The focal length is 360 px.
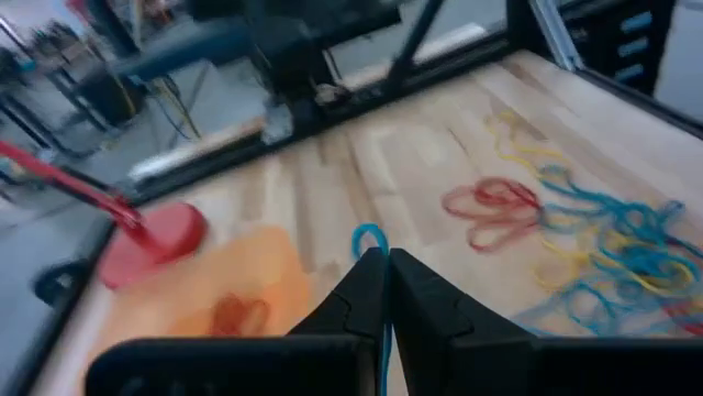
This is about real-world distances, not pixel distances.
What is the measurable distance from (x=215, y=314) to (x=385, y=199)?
22.0 cm

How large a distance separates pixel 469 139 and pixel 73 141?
4.36 metres

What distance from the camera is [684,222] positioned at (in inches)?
10.77

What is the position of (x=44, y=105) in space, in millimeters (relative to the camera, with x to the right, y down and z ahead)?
(-3119, -967, 3537)

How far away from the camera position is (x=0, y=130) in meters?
3.31

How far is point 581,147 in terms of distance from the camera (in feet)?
1.20

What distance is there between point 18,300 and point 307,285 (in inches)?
108.06

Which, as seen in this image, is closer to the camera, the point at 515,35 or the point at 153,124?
the point at 515,35

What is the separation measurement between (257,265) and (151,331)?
0.457 ft

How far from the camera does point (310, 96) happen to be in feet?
1.85

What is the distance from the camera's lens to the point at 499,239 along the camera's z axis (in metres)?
0.32

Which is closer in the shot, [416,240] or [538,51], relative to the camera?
[416,240]

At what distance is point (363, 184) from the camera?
0.45 metres

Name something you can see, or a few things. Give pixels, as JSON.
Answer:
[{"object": "band", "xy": [369, 234]}]

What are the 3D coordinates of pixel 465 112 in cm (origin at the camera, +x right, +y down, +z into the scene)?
(15.1, -12.1, 48.4)

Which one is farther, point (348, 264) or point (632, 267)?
point (348, 264)

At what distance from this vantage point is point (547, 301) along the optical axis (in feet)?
0.87

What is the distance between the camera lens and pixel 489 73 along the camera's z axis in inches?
21.07
